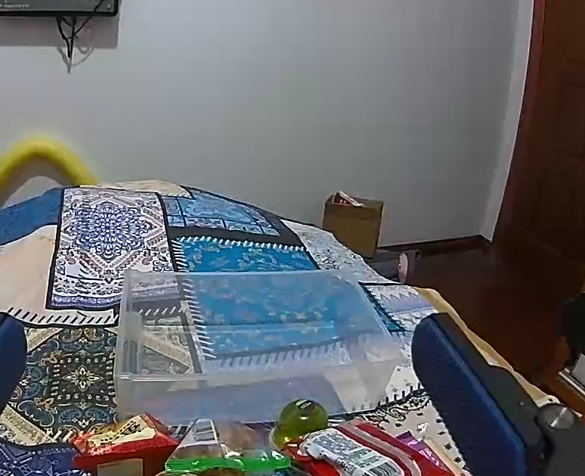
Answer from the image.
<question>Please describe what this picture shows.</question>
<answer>The picture shows a clear plastic container on a bed with a patterned patchwork cover, with several packaged items in front of it and dark blue gripper jaws at the sides.</answer>
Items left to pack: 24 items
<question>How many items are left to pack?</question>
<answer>24 items</answer>
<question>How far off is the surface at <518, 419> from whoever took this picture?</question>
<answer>Maybe 7.8 cm.</answer>
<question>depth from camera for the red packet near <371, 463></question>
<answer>29.9 cm, roughly.</answer>
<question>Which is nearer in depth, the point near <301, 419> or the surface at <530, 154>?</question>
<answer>The point near <301, 419> is the nearer one.</answer>
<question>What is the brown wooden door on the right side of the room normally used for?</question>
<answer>Entering or leaving a room</answer>
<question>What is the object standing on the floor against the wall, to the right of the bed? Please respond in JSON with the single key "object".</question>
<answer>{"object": "cardboard box"}</answer>
